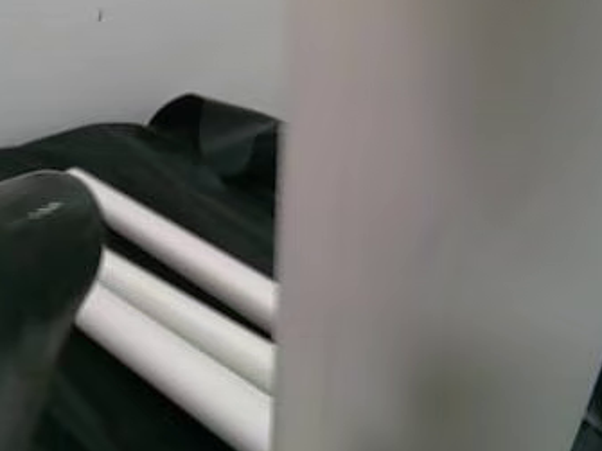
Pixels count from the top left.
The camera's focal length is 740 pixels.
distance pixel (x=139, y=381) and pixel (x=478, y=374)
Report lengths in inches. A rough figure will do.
15
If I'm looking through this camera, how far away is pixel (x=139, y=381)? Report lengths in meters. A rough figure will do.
0.42
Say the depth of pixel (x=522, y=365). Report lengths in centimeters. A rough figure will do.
6
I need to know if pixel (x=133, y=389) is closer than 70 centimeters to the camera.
Yes.
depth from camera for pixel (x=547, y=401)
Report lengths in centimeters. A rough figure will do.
7
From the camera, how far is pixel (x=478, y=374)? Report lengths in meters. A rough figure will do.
0.06
